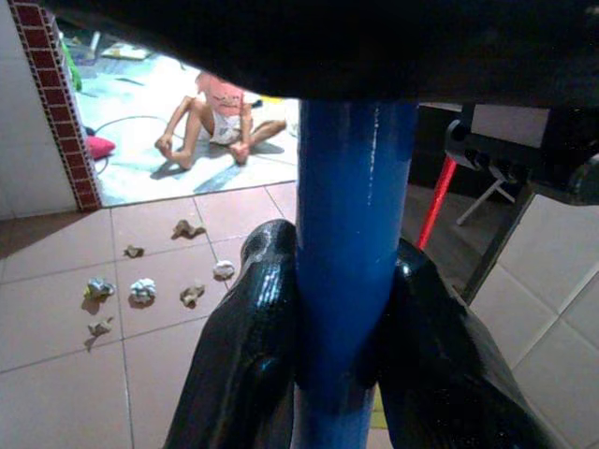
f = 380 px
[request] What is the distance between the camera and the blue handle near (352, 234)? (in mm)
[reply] 61
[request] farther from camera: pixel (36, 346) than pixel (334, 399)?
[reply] yes
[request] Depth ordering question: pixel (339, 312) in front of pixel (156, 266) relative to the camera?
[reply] yes
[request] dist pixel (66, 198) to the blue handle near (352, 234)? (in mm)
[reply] 1306
